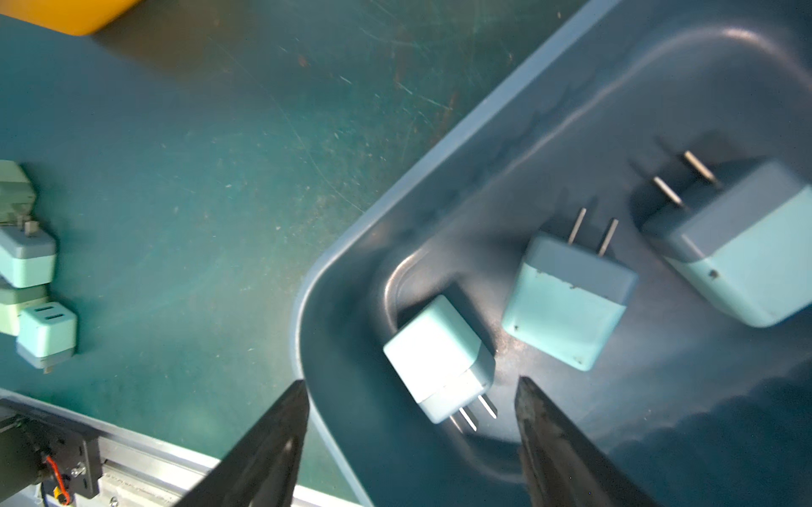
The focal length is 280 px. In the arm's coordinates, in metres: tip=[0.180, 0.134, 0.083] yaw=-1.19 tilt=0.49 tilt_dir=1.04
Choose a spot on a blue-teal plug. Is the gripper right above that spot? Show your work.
Blue-teal plug: at (731, 233)
Spot straight below the gripper: (447, 341)
Offset right in the picture ≈ 0.103 m
Offset up in the picture ≈ 0.053 m
Picture right, in the arm's axes = (cos(yaw), sin(yaw)) = (cos(-1.19), sin(-1.19)) = (0.372, -0.928)
Picture up, in the arm's axes = (-sin(yaw), cos(yaw)) = (0.928, 0.372)
Move = offset right × picture right + offset up × picture up = 0.103 × (0.372, -0.928) + 0.053 × (0.928, 0.372) = (0.087, -0.076) m
New position = tip + move = (0.180, 0.134) + (0.087, -0.076) = (0.267, 0.058) m
Length of the move = √(0.087² + (-0.076)²) = 0.116 m
Lined up (within 0.02 m)? 0.116 ≥ 0.02, so no
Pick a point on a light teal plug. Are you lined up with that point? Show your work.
Light teal plug: at (444, 363)
Spot straight below the gripper: (447, 341)
Offset right in the picture ≈ -0.002 m
Offset up in the picture ≈ -0.011 m
Picture right, in the arm's axes = (cos(yaw), sin(yaw)) = (cos(-1.19), sin(-1.19)) = (0.372, -0.928)
Picture up, in the arm's axes = (-sin(yaw), cos(yaw)) = (0.928, 0.372)
Move = offset right × picture right + offset up × picture up = -0.002 × (0.372, -0.928) + (-0.011) × (0.928, 0.372) = (-0.011, -0.002) m
New position = tip + move = (0.180, 0.134) + (-0.011, -0.002) = (0.169, 0.132) m
Length of the move = √((-0.011)² + (-0.002)²) = 0.011 m
Lined up (within 0.02 m)? 0.011 < 0.02, so yes
